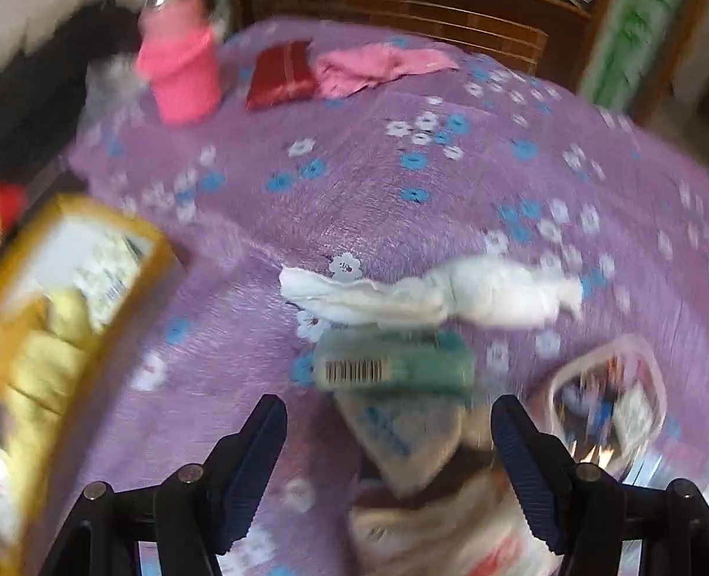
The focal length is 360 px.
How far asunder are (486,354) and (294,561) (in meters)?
0.166

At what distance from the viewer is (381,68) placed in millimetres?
361

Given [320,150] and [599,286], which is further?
[320,150]

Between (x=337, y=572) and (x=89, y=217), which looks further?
(x=89, y=217)

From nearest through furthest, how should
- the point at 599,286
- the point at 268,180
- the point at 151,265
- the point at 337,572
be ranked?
the point at 337,572 → the point at 151,265 → the point at 599,286 → the point at 268,180

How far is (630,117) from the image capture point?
31.93 inches

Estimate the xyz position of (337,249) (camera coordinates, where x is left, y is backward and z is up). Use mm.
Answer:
(12, -248, 26)

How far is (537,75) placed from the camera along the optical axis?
0.813m

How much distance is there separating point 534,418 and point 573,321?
9.3 cm

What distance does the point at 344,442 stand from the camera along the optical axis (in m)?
0.183

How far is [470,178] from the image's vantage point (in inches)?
11.51

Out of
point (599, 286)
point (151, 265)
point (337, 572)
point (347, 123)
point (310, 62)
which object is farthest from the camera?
point (310, 62)

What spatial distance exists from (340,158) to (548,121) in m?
0.260

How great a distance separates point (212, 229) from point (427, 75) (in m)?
0.317

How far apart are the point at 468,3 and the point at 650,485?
108.1 cm

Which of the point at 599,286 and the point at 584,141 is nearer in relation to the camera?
the point at 599,286

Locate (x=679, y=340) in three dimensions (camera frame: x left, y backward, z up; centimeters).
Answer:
(-26.2, -20.0, -3.9)

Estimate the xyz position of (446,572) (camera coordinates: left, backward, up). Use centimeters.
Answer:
(-3.7, -11.6, -12.3)

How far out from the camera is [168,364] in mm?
201

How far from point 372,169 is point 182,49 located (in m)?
0.235

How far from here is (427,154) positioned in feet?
1.010

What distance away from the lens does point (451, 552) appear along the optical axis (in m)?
0.122

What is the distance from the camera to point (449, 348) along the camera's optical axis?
168mm
